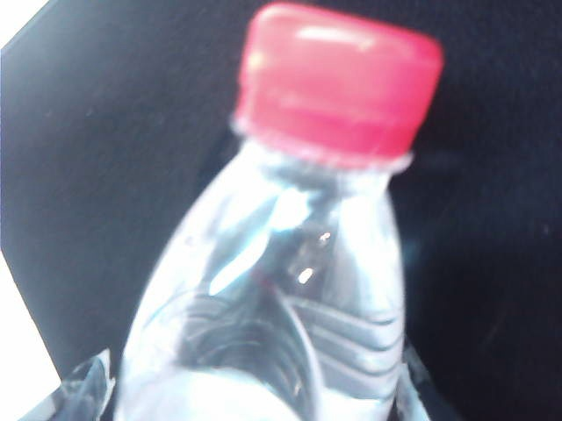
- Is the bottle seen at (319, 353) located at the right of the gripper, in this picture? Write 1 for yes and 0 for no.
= 1
